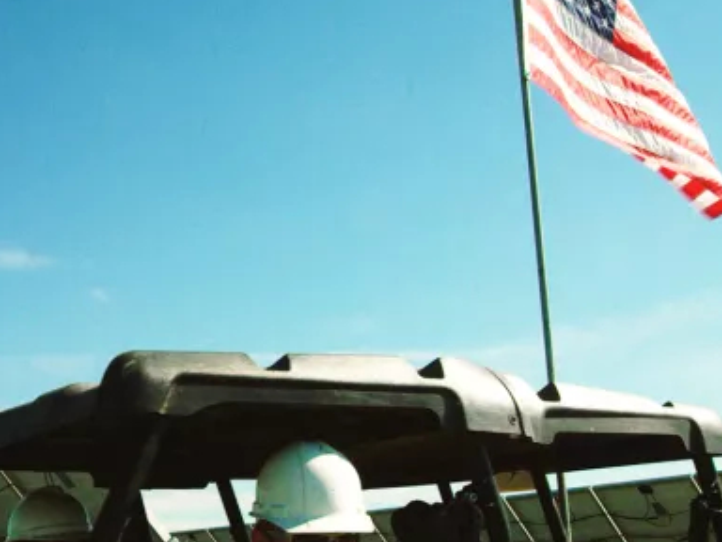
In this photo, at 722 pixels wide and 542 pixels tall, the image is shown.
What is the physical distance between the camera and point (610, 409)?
3389 millimetres

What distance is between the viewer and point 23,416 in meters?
2.82

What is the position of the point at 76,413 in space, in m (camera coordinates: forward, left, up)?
(2.61, 0.69, -0.35)

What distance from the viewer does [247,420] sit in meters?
3.46

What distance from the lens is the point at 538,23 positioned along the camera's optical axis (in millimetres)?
9022

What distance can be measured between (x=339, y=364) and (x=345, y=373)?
0.10 ft

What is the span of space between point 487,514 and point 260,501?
0.56 metres

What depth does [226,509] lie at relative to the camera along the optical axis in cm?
504

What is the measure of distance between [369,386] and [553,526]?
2483 millimetres

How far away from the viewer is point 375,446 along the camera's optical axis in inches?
163

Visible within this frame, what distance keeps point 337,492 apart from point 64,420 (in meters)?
0.69

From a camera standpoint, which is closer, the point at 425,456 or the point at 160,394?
the point at 160,394

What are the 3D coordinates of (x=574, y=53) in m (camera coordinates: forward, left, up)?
(9.46, -1.71, 1.76)

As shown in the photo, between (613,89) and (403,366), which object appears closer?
(403,366)

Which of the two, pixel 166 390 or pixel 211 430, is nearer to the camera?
pixel 166 390

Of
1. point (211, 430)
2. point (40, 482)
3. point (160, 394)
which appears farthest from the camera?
point (40, 482)

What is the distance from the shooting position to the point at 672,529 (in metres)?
13.3

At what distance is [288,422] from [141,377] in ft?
3.81

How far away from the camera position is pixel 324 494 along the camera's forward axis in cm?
265

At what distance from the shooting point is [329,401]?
2683mm

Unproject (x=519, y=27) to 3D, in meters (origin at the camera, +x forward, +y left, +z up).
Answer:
(8.85, -1.19, 1.85)

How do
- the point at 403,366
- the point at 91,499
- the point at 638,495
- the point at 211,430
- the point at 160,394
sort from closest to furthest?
the point at 160,394, the point at 403,366, the point at 211,430, the point at 91,499, the point at 638,495

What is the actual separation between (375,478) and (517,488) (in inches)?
22.9
